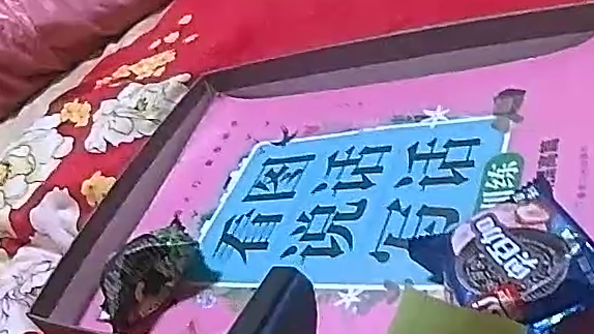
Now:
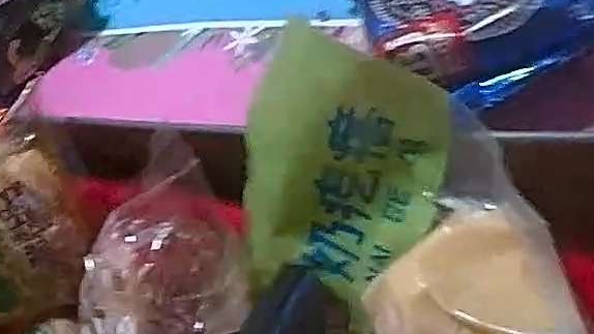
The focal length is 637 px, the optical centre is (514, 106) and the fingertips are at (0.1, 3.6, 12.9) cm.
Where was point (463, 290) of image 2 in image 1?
out of view
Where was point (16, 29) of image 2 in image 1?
[141, 275]
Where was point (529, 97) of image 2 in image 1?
[563, 332]
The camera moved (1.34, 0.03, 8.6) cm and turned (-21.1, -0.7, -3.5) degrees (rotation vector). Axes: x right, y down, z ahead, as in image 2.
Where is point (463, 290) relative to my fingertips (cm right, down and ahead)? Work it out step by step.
In image 1: out of view, so can't triangulate
Depth by eye ~ 9.4 cm
Right of the camera = (x - centre x) * depth / focal length = (463 - 514) * 9.4 / 637 = -0.8 cm
Down from the camera = (y - centre y) * depth / focal length = (290 - 106) * 9.4 / 637 = 2.7 cm
Offset = (right, down, depth) - fingertips = (-0.8, 2.7, 9.4) - (0.1, 3.6, 12.9) = (-0.9, -0.9, -3.5) cm
Would closing now pinch that exact spot? maybe
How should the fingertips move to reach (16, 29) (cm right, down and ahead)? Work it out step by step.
In image 1: (141, 275)
Lens distortion: too large to triangulate
Depth by eye ~ 18.9 cm
Right of the camera ~ -19.3 cm
Down from the camera ~ -3.0 cm
Offset = (right, down, depth) - fingertips = (-19.3, -3.0, 18.9) - (0.1, 3.6, 12.9) = (-19.4, -6.6, 6.0) cm
Would closing now pinch that exact spot? no
